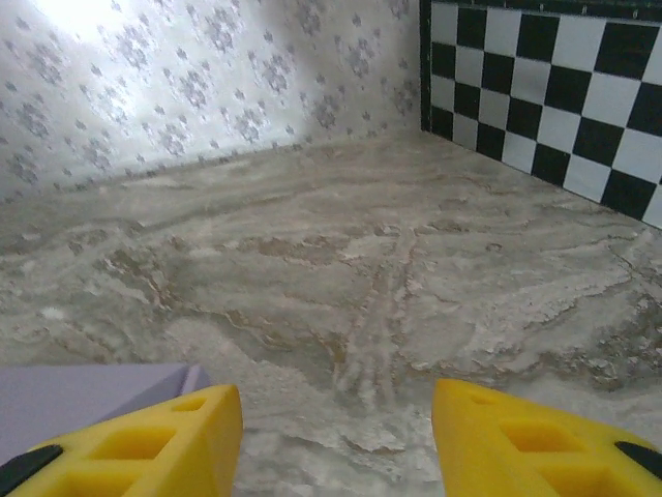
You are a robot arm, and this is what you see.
Tell me the distance from the viewpoint to the patterned wall near column 206, row 72. Give it in cm.
about 54.3 centimeters

Pick the farther one: point column 442, row 223 or point column 420, row 15.
point column 420, row 15

closest to cam between point column 78, row 188 and point column 482, row 178?
point column 482, row 178

What's the range from the camera to point column 221, row 375 (cm)?
about 31.6 centimeters

What's the depth of point column 237, row 330 in this frame (cm)?
about 34.8 centimeters

Find the depth of point column 189, row 206. Give it in cm.
about 51.3 centimeters

